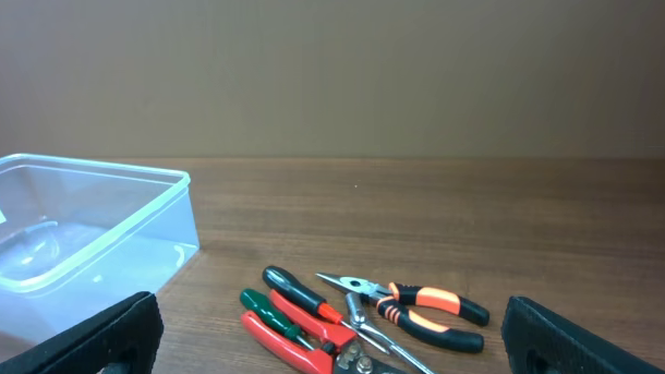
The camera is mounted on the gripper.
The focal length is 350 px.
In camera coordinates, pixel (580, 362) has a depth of 67 millimetres.
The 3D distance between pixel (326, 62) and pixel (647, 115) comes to 508 millimetres.
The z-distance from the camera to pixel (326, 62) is 570 millimetres.
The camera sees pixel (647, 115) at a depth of 545 millimetres.
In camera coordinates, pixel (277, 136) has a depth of 646 millimetres.
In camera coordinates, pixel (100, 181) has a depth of 434 millimetres.
